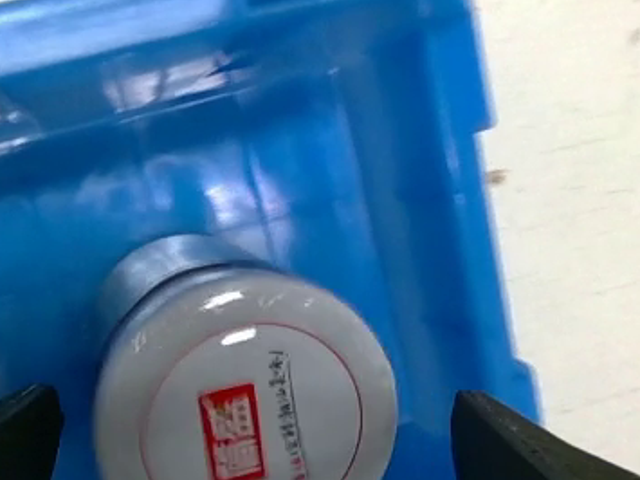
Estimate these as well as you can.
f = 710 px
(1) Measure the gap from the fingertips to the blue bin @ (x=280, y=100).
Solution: Looks like 11.2 cm.
